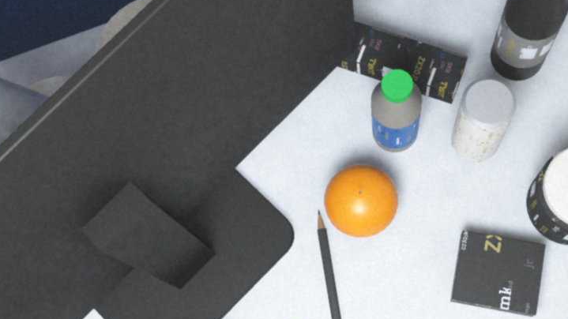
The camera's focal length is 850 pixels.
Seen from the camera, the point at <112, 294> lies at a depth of 93.6 cm.
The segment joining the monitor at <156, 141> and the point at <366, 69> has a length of 35.6 cm.
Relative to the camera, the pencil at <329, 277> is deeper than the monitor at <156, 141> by 24.4 cm.
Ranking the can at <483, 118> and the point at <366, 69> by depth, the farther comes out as the point at <366, 69>.
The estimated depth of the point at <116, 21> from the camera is 98.9 cm.
